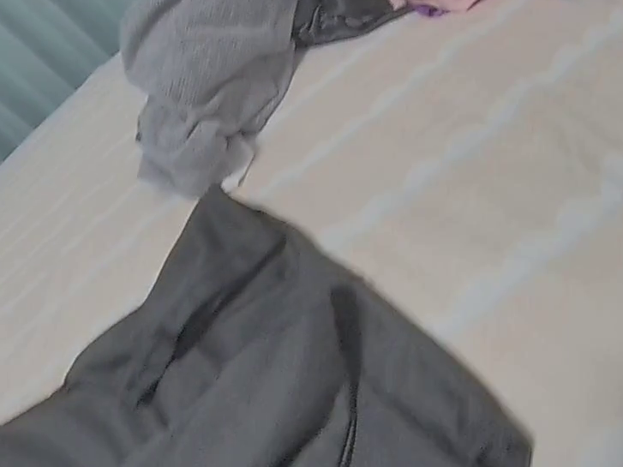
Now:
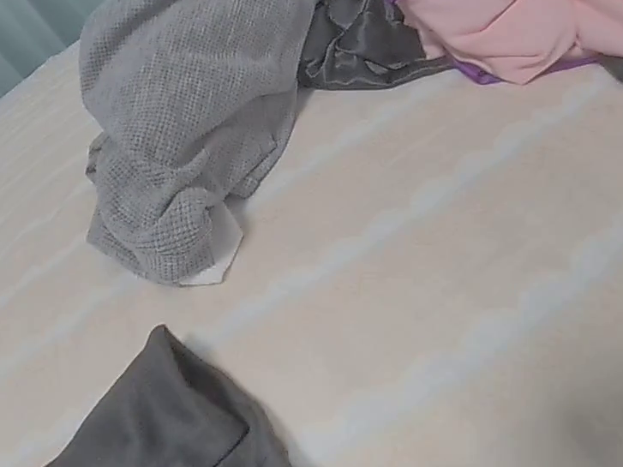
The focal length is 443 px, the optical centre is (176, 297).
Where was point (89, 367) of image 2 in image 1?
[143, 263]
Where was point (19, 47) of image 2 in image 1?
[68, 62]
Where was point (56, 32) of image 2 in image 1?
[99, 45]
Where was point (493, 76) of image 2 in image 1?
[441, 10]
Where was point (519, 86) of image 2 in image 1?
[462, 12]
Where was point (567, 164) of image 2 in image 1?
[490, 56]
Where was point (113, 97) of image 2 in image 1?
[148, 68]
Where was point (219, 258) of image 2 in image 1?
[235, 170]
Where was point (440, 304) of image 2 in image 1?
[388, 163]
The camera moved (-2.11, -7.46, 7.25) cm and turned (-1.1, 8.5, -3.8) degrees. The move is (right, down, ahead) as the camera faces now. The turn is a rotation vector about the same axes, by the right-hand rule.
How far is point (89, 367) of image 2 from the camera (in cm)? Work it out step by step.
Same point in image 1: (143, 263)
Lens distortion: small
Without the rotation = (143, 263) rotated by (1.1, -8.5, 3.8) degrees = (78, 249)
Shift in y = 249 − 367 = -118 px
Pixels from centre = 249 − 297 = -48 px
Depth = (focal length × move down − pixels from centre × move ahead) ÷ shift = (443 × (-7.46) − (-48) × 7.25) ÷ (-118) = (-3304.78 − (-348)) ÷ (-118) = -2956.78 ÷ (-118) = 25.1 cm
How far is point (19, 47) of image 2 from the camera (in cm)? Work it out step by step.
Same point in image 1: (68, 62)
Lens distortion: too large to triangulate
Depth by eye ≈ 121.7 cm
